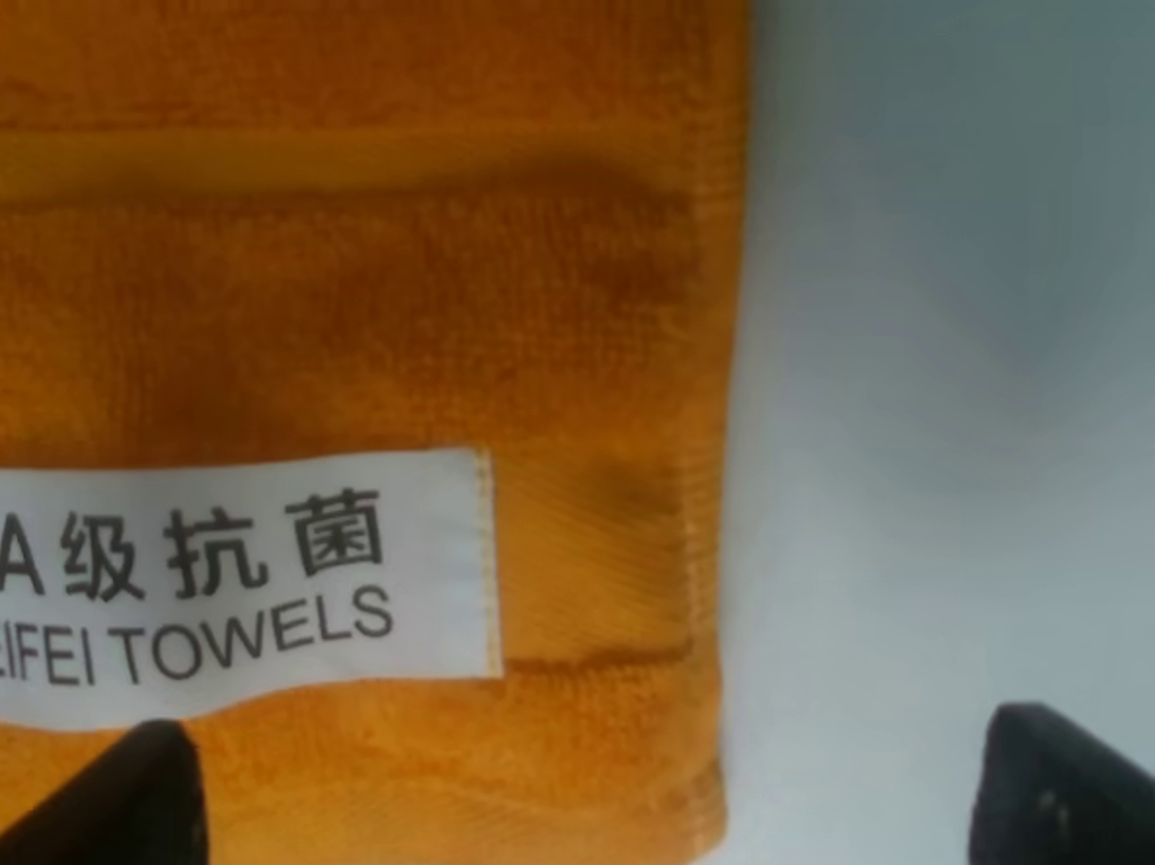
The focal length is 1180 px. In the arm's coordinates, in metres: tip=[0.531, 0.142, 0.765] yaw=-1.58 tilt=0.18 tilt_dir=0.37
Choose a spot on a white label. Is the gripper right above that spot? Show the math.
White label: at (84, 599)
Where the gripper would land: (580, 694)
Offset right in the image ≈ -0.057 m
Offset up in the image ≈ 0.013 m
Image right, in the arm's axes = (cos(yaw), sin(yaw)) = (cos(-1.58), sin(-1.58)) = (-0.009, -1.000)
Image up, in the arm's axes = (-sin(yaw), cos(yaw)) = (1.000, -0.009)
Move = offset right × image right + offset up × image up = -0.057 × (-0.009, -1.000) + 0.013 × (1.000, -0.009) = (0.014, 0.057) m
Goal = tip + move = (0.531, 0.142) + (0.014, 0.057) = (0.545, 0.199) m
Distance to move = √(0.014² + 0.057²) = 0.059 m
Lined up (within 0.02 m)? 0.059 ≥ 0.02, so no
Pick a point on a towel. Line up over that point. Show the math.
Towel: at (234, 232)
Where the gripper would land: (580, 694)
Offset right in the image ≈ -0.039 m
Offset up in the image ≈ 0.054 m
Image right, in the arm's axes = (cos(yaw), sin(yaw)) = (cos(-1.58), sin(-1.58)) = (-0.009, -1.000)
Image up, in the arm's axes = (-sin(yaw), cos(yaw)) = (1.000, -0.009)
Move = offset right × image right + offset up × image up = -0.039 × (-0.009, -1.000) + 0.054 × (1.000, -0.009) = (0.054, 0.039) m
Goal = tip + move = (0.531, 0.142) + (0.054, 0.039) = (0.585, 0.181) m
Distance to move = √(0.054² + 0.039²) = 0.067 m
Already lined up (within 0.02 m)? 0.067 ≥ 0.02, so no
